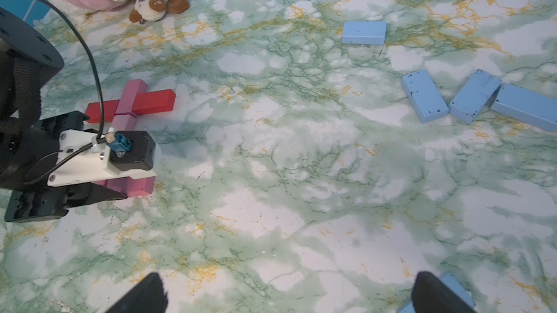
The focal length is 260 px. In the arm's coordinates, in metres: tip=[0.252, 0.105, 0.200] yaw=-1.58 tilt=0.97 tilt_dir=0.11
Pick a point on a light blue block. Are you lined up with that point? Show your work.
Light blue block: pixel (541, 111)
Going straight down, the gripper lands at: (316, 289)
Error right in the picture ~ 0.250 m
Error up in the picture ~ 0.157 m
Picture right, in the arm's axes = (cos(yaw), sin(yaw)) = (cos(-1.58), sin(-1.58)) = (-0.009, -1.000)
Picture up, in the arm's axes = (-sin(yaw), cos(yaw)) = (1.000, -0.009)
Move = error right * picture right + error up * picture up = 0.250 * (-0.009, -1.000) + 0.157 * (1.000, -0.009) = (0.155, -0.251) m
Target = tip + move = (0.252, 0.105) + (0.155, -0.251) = (0.407, -0.146) m
Distance to move = sqrt(0.155**2 + (-0.251)**2) = 0.295 m
Lined up (within 0.02 m)? 0.295 >= 0.02, so no
